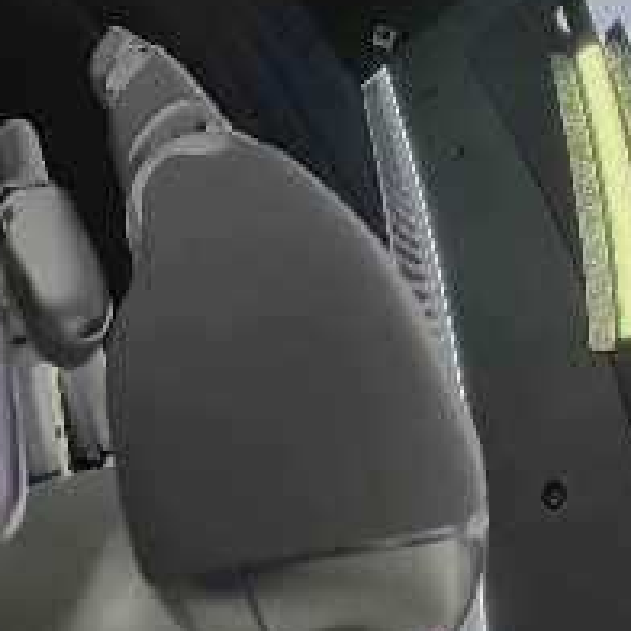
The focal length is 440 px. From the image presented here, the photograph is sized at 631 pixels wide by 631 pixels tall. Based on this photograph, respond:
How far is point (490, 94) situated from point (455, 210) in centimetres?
64.4

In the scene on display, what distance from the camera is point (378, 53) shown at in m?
3.289

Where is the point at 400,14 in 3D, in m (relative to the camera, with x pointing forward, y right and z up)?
(3.067, 0.769, 1.762)

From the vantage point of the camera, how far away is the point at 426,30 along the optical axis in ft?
10.297

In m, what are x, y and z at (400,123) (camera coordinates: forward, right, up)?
(3.041, 0.653, 1.047)

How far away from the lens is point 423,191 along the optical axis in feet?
8.742

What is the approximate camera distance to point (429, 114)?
2846 mm

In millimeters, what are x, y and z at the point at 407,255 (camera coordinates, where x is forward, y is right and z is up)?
(2554, 533, 257)

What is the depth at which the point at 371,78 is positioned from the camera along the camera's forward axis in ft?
11.372

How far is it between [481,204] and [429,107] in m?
0.849

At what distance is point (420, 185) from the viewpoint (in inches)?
106.15

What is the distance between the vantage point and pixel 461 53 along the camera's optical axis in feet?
9.138

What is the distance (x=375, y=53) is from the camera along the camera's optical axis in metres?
3.294

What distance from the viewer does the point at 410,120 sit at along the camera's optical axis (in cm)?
296.7
